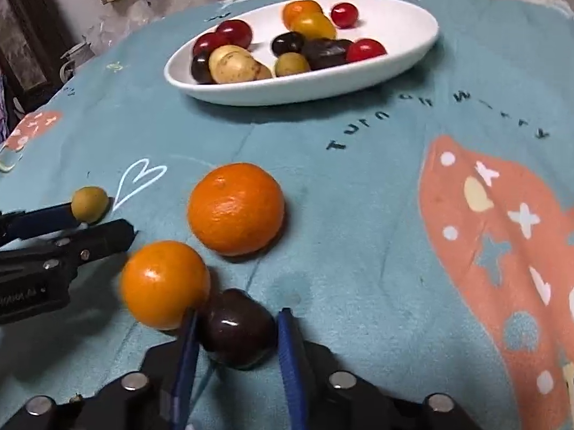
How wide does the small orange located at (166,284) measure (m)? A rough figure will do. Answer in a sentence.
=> The span of the small orange located at (166,284) from edge to edge is 0.04 m.
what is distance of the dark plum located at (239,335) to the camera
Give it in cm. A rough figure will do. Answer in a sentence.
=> Along the camera's viewing axis, the dark plum located at (239,335) is 11 cm out.
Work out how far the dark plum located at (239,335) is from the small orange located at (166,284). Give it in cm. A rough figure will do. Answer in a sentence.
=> The 3D distance between the dark plum located at (239,335) and the small orange located at (166,284) comes to 3 cm.
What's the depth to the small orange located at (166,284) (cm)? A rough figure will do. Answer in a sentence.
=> The camera is separated from the small orange located at (166,284) by 12 cm.
